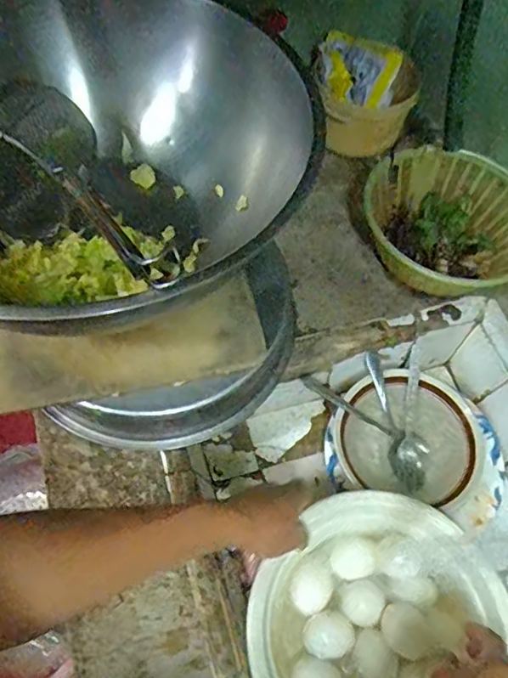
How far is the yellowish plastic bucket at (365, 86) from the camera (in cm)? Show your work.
Endpoints: (363, 38), (363, 158)
Real size ≈ 16.1 cm
Apparent size = 158 − 38 = 120 px
Focal length ≈ 540 px
Distance from the camera = focal length × real size / apparent size = 540 × 16.1 / 120 = 72.5 cm
